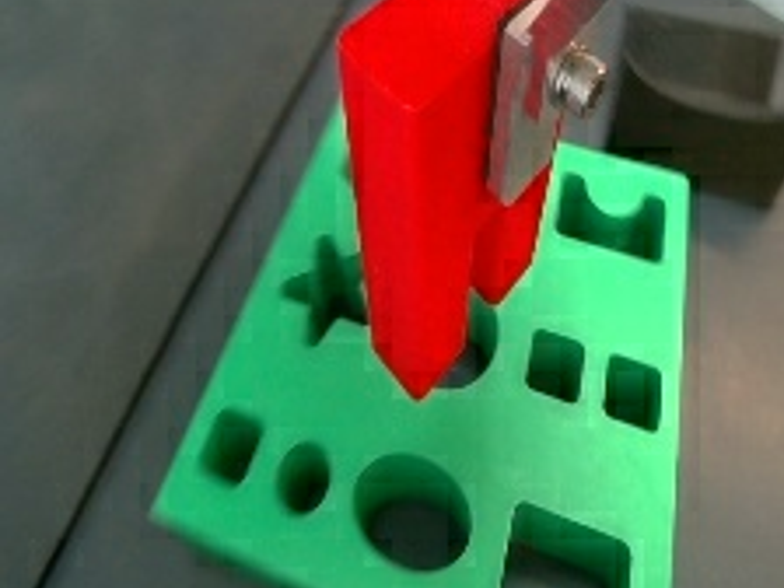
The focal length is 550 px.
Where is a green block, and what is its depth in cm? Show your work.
Position in the image: (544, 477)
Endpoints: (216, 375), (675, 429)
Size in the image = √((675 - 216)² + (429 - 375)²) = 462 px
Actual size ≈ 22.9 cm
Distance from the camera = focal length × actual size / size in the image = 550 × 22.9 / 462 = 27.3 cm
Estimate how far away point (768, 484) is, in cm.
29.4
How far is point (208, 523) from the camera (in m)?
0.247
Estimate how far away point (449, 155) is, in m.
0.123
